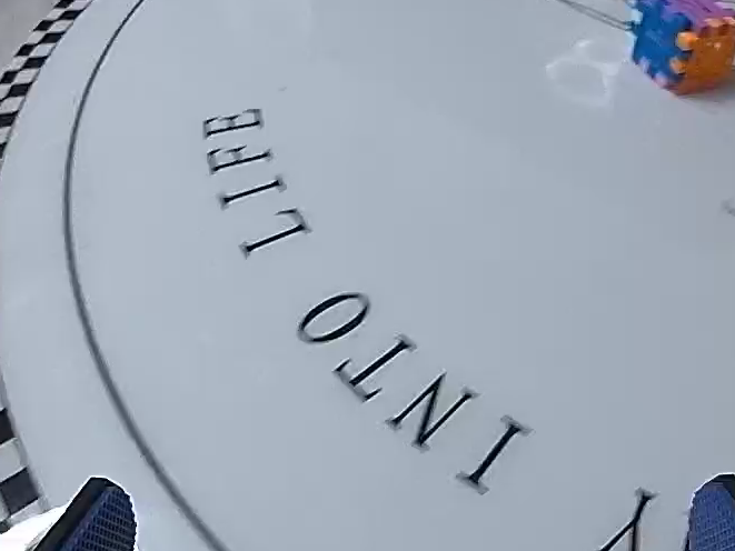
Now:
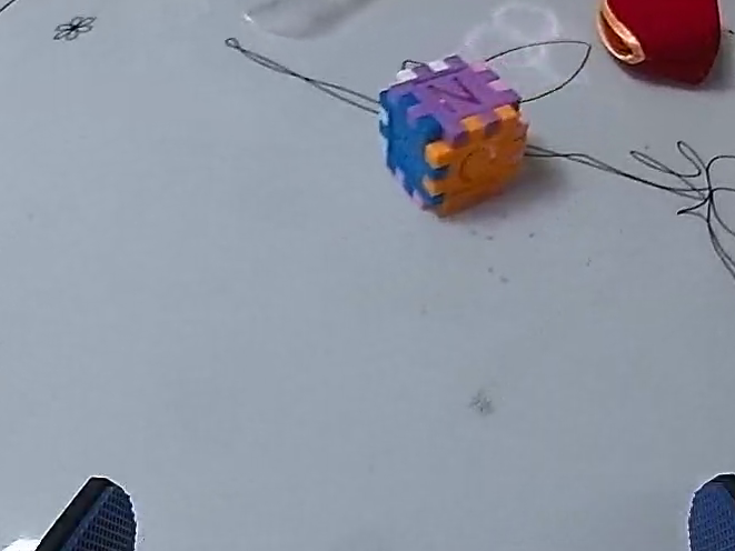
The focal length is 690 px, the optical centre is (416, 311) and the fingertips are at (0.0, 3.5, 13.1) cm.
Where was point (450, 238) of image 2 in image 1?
[685, 109]
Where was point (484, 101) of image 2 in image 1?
[714, 12]
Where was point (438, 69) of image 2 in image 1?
out of view
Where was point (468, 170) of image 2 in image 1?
[701, 61]
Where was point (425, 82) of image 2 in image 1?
out of view
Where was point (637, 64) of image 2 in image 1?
out of view
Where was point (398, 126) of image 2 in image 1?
[651, 21]
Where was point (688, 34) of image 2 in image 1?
out of view
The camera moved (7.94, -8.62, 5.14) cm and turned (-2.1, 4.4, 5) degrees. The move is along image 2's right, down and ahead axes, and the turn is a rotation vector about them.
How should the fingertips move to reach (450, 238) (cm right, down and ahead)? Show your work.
Match in image 1: (685, 109)
Lens distortion: too large to triangulate
Depth by eye ≈ 24.0 cm
Right of the camera = (x - centre x) × depth / focal length = (450 - 416) × 24.0 / 690 = 1.2 cm
Down from the camera = (y - centre y) × depth / focal length = (238 - 311) × 24.0 / 690 = -2.5 cm
Offset = (right, down, depth) - fingertips = (1.2, -2.5, 24.0) - (0.0, 3.5, 13.1) = (1.2, -6.0, 10.9) cm
Between the fingers? no
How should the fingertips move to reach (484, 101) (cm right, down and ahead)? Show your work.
Match in image 1: (714, 12)
Lens distortion: too large to triangulate
Depth by eye ≈ 22.4 cm
Right of the camera ≈ 2.3 cm
Down from the camera ≈ -7.1 cm
Offset = (right, down, depth) - fingertips = (2.3, -7.1, 22.4) - (0.0, 3.5, 13.1) = (2.3, -10.6, 9.3) cm
Between the fingers? no
